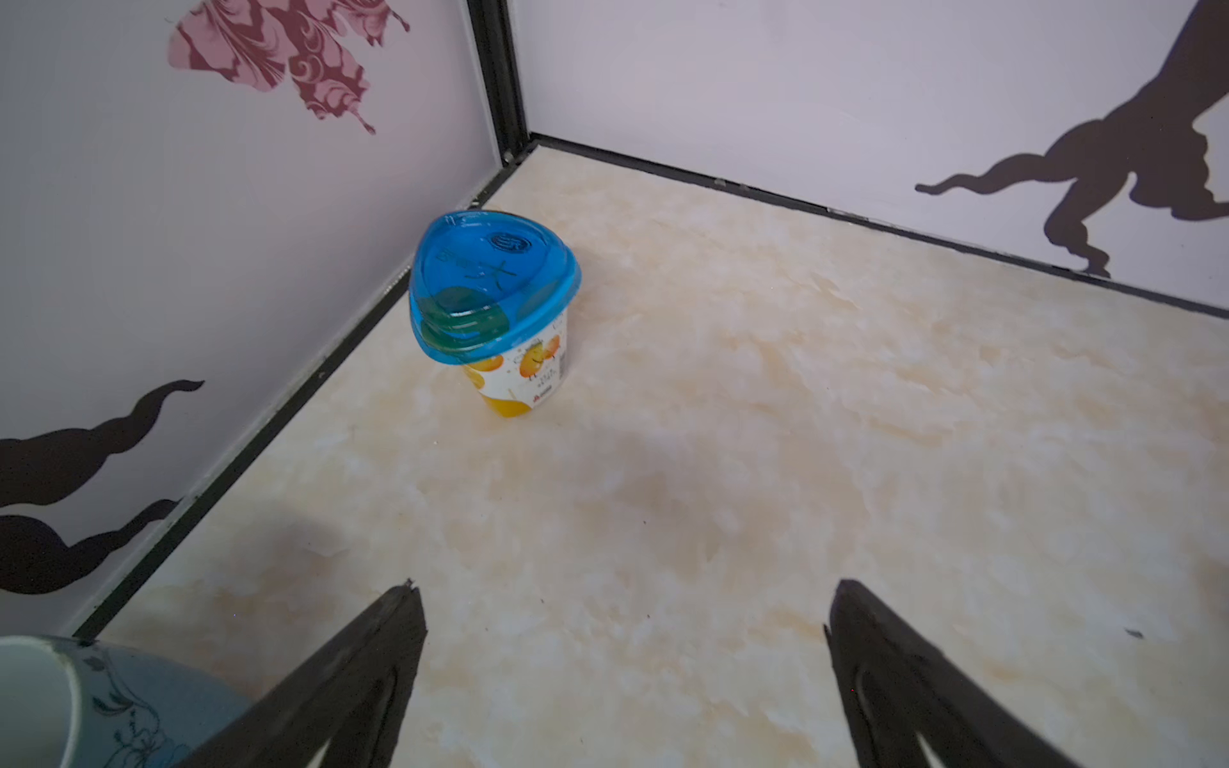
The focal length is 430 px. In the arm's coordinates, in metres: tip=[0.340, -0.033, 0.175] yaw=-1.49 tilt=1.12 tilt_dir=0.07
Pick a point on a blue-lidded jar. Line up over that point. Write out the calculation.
Blue-lidded jar: pixel (497, 270)
Where the gripper would land: (614, 672)
Error right in the image: about -0.065 m
Error up in the image: about 0.166 m
Image right, in the arm's axes = (cos(yaw), sin(yaw)) = (cos(-1.49), sin(-1.49)) = (0.081, -0.997)
Image up, in the arm's axes = (-sin(yaw), cos(yaw)) = (0.997, 0.081)
Move = error right * image right + error up * image up = -0.065 * (0.081, -0.997) + 0.166 * (0.997, 0.081) = (0.160, 0.078) m
Target = tip + move = (0.340, -0.033) + (0.160, 0.078) = (0.500, 0.045) m
Length of the move = sqrt(0.160^2 + 0.078^2) = 0.178 m
Lined up before the move (within 0.02 m)? 0.178 >= 0.02, so no
